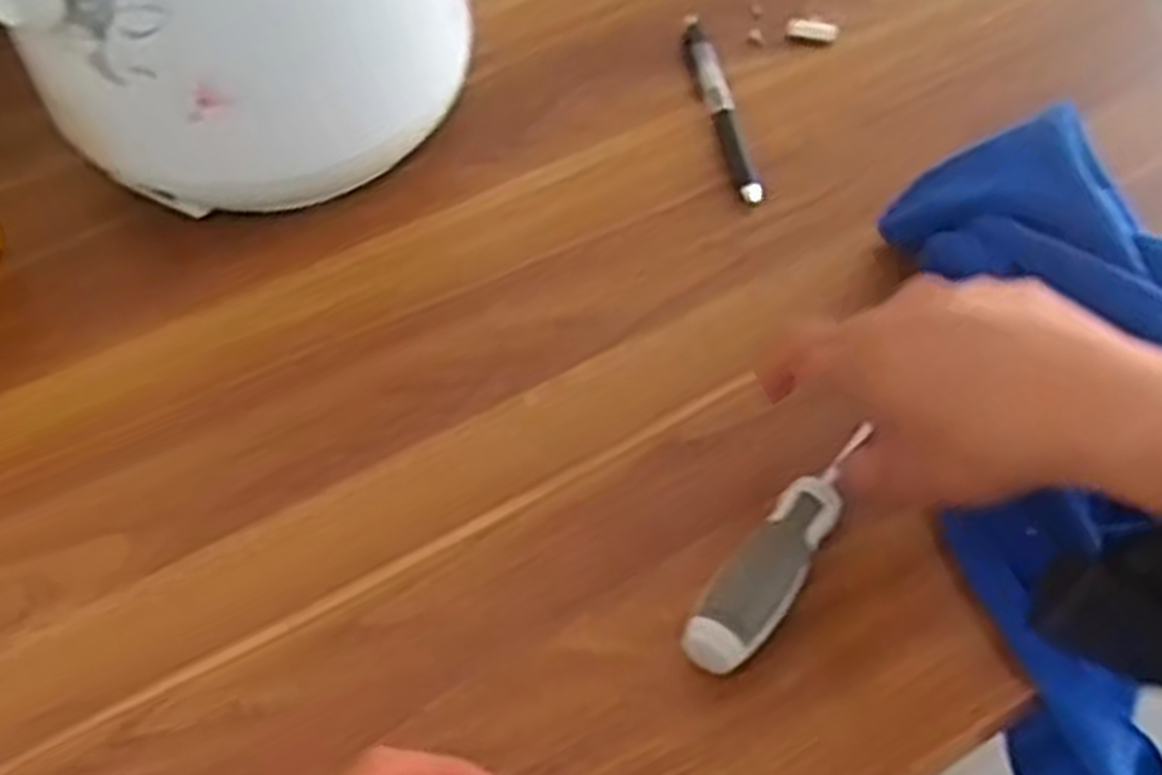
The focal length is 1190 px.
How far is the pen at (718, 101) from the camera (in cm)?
62.2
